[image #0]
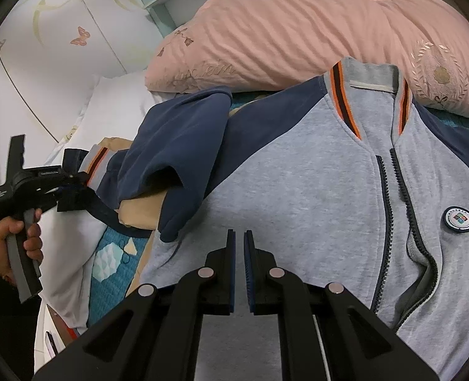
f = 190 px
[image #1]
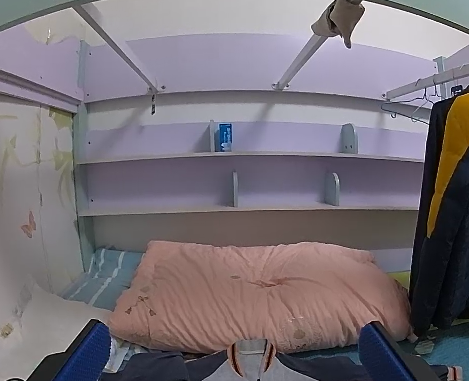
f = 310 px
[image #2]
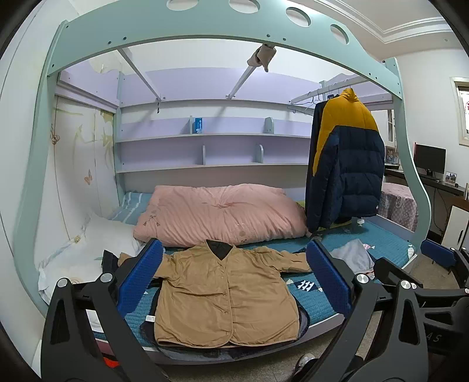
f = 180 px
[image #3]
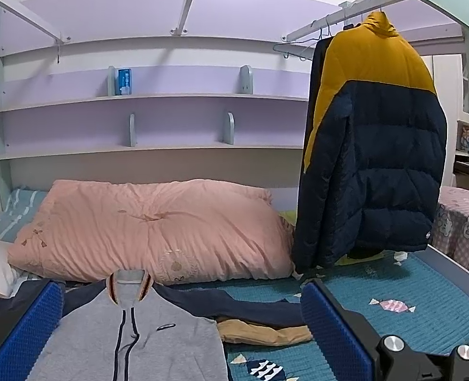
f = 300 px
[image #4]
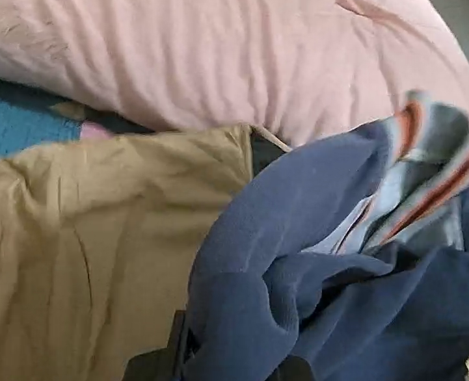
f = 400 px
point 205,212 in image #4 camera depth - 31.9 cm
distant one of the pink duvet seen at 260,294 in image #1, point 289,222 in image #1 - point 289,222 in image #1
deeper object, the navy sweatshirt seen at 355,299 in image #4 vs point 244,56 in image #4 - point 244,56 in image #4
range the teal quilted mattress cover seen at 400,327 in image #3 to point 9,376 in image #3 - 94.1 cm
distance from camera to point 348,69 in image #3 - 72.4 cm
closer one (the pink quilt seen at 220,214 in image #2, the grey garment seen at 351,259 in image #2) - the grey garment
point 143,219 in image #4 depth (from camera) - 28.8 cm
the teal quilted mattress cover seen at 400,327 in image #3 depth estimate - 71.8 cm
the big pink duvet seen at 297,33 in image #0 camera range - 19.5 cm
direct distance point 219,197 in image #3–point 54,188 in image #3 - 69.8 cm
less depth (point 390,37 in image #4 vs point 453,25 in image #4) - point 390,37 in image #4
